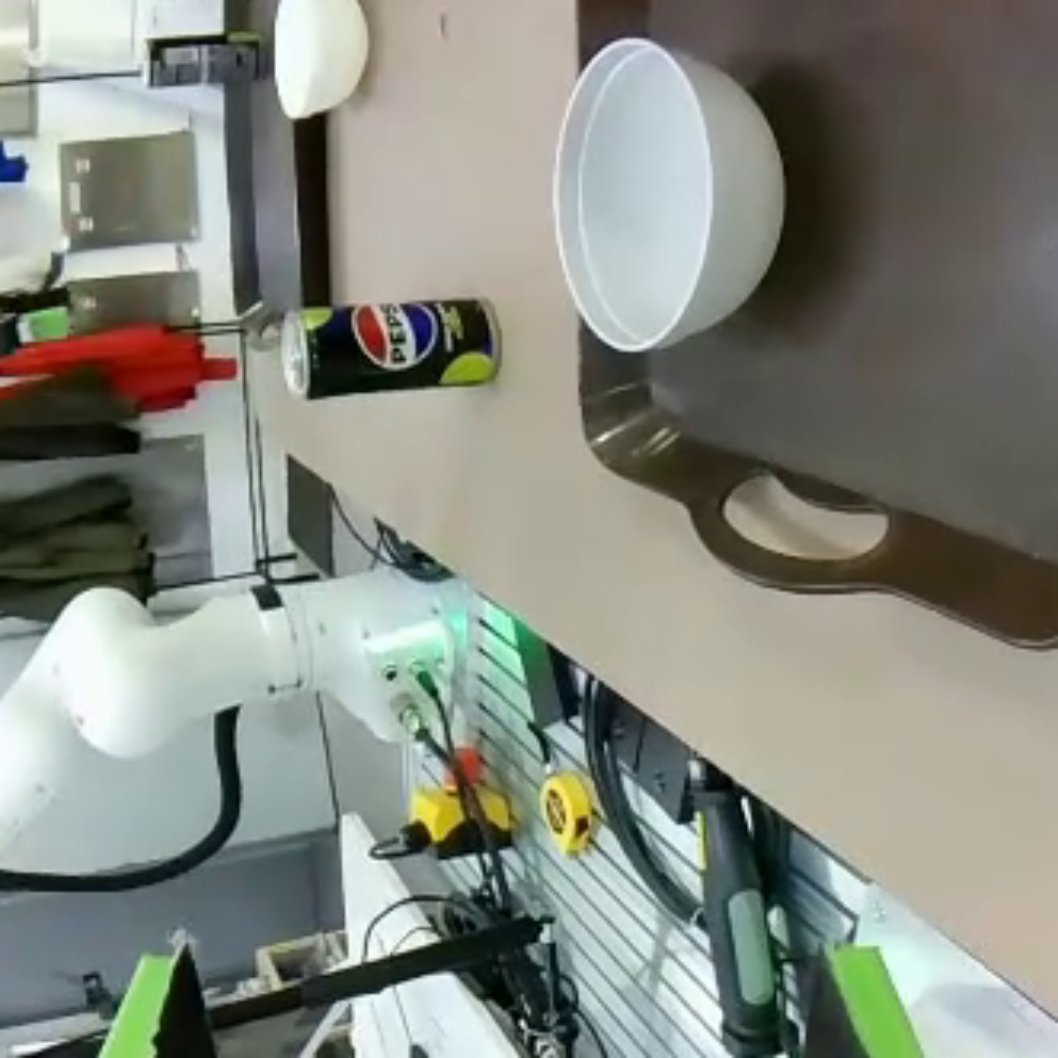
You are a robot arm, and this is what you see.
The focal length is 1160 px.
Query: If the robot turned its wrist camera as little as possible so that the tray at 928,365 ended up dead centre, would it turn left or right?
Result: Right
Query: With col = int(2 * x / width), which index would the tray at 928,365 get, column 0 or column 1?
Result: Column 1
